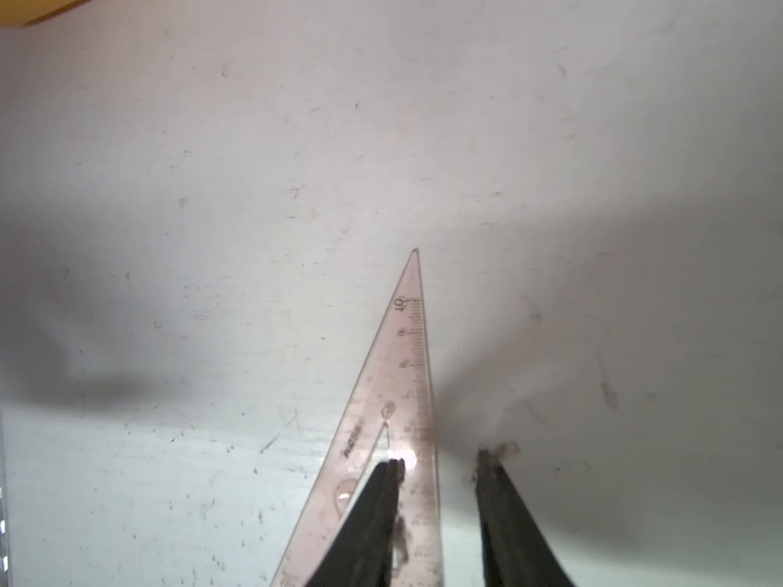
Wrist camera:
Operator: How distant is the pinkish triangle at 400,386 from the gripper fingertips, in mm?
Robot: 30 mm
